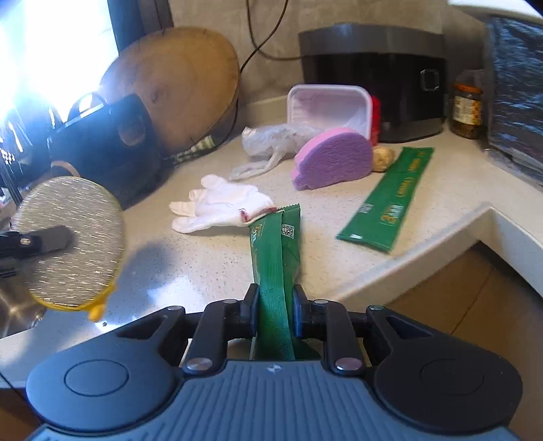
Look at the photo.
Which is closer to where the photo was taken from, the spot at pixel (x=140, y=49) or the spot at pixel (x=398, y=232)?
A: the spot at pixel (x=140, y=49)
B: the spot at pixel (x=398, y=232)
B
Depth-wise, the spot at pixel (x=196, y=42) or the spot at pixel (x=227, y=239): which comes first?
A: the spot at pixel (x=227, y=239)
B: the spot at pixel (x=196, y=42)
A
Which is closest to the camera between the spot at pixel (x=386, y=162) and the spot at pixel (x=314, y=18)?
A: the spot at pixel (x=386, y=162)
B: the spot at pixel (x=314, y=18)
A
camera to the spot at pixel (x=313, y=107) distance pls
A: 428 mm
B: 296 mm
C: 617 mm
A
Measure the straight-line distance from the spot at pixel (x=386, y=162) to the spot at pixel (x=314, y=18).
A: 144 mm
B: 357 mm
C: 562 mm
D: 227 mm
C
